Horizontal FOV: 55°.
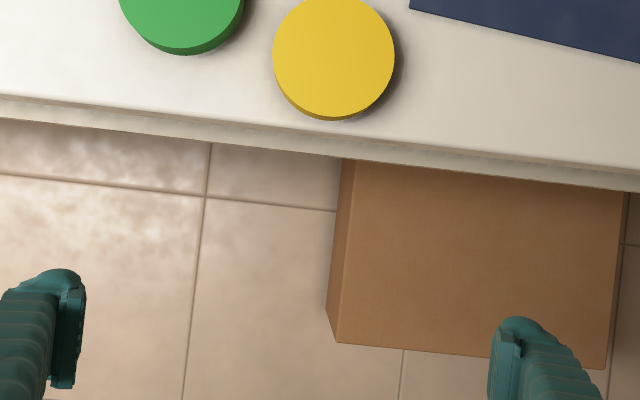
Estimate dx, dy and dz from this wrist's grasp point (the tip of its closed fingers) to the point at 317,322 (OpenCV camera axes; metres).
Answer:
(0.009, 0.189, 0.988)

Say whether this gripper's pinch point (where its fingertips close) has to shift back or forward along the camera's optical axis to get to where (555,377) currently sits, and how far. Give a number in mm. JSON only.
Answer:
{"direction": "back", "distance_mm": 80}

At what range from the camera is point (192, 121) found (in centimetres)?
55.6

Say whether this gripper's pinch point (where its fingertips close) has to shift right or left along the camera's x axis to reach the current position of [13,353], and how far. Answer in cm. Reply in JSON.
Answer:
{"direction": "left", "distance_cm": 7.4}

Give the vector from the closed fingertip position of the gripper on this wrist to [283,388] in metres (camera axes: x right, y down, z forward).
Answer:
(-0.062, 0.326, 0.984)

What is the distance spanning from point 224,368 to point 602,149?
0.949m

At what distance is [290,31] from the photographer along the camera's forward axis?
1.630ft

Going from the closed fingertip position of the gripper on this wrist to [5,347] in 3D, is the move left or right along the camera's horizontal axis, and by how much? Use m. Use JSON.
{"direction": "left", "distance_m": 0.077}

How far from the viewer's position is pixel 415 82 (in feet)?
1.732

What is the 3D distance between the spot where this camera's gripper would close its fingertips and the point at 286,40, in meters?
0.283

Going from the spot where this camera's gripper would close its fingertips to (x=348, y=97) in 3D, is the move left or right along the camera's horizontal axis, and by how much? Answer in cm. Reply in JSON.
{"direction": "right", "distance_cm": 3.8}

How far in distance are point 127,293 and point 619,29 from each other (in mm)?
1043

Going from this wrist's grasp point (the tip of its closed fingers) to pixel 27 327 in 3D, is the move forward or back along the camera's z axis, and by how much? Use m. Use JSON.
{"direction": "back", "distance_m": 0.092}

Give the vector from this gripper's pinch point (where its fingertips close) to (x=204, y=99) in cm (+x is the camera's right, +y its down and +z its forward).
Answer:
(-8.4, -15.3, 22.4)

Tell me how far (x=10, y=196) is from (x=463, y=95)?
1053mm

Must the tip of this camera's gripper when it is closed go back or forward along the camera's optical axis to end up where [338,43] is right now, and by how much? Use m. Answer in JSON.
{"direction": "forward", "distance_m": 0.204}

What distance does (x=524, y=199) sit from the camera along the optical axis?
100.0 cm

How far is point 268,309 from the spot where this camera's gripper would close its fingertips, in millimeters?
1001

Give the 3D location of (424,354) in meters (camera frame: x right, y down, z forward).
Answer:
(0.221, 0.327, 1.293)

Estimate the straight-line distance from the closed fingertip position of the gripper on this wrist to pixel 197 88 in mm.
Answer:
291
